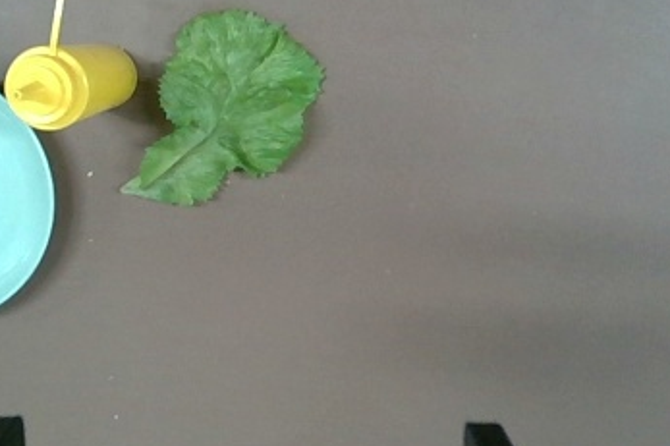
- Reading across the image the way English is read, which one comes later, the leaf or the yellow squeeze bottle located at [56, 85]?
- The leaf
- Which would a vertical shutter slit moving right-to-left across the frame expose first, the leaf or the yellow squeeze bottle located at [56, 85]?
- The leaf
